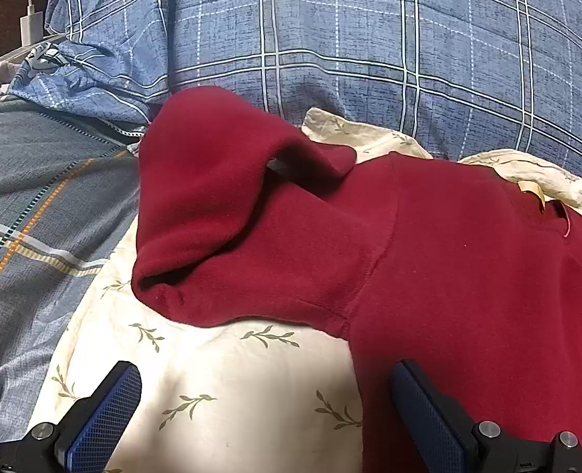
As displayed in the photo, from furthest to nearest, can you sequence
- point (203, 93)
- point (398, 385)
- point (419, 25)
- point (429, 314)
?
point (419, 25), point (203, 93), point (429, 314), point (398, 385)

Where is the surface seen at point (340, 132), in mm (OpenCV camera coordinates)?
(53, -110, 322)

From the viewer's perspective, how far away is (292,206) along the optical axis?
0.587 ft

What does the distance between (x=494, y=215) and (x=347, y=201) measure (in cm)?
11.1

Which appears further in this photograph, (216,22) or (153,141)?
(216,22)

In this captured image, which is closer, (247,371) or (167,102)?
(247,371)

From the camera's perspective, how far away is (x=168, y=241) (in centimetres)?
17.0

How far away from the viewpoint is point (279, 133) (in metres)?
0.167

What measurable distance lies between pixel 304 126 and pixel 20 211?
286 mm

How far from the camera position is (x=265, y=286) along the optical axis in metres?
0.158

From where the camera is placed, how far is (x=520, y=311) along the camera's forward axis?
5.14 inches

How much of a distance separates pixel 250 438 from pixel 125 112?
0.311 metres

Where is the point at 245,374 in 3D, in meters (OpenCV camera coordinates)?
(-0.020, 0.061, 0.133)

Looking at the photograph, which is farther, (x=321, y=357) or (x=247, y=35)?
(x=247, y=35)

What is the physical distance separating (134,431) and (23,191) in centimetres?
20.8

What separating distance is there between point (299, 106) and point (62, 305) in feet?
0.946

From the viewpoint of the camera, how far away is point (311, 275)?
15.7 centimetres

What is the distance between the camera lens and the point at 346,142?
1.071 feet

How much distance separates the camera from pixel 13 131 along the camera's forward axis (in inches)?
7.93

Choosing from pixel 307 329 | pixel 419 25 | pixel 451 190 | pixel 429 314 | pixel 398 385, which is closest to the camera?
pixel 398 385

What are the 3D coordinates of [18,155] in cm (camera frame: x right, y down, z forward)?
(-22.9, -7.9, 19.5)

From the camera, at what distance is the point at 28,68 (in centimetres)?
23.5

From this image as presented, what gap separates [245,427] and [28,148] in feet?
0.927
